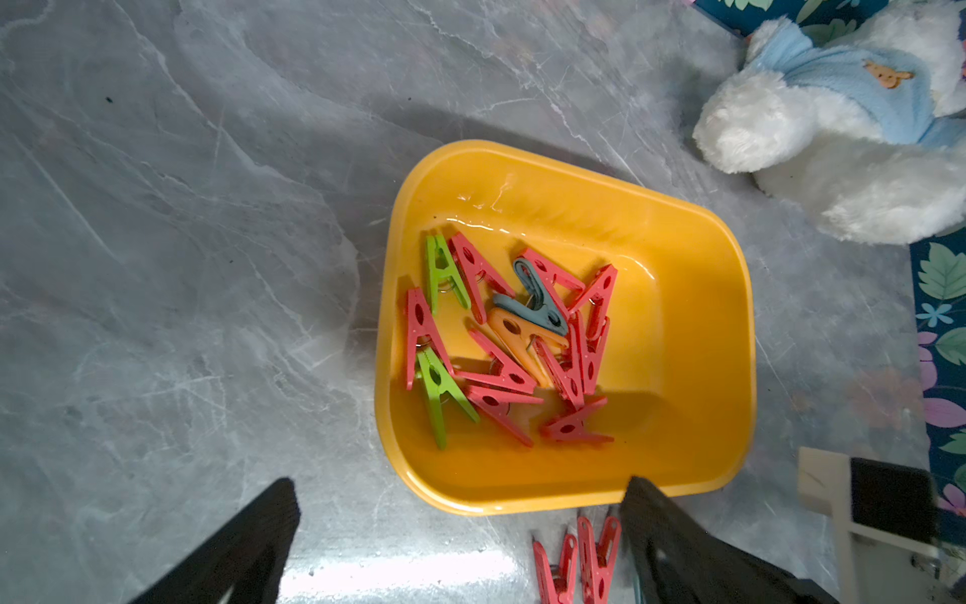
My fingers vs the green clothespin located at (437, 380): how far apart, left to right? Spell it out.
left: two centimetres
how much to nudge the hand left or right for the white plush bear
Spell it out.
right: thirty-one centimetres
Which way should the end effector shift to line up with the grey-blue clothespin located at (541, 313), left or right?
right
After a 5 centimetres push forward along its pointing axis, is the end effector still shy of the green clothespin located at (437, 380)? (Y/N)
Y
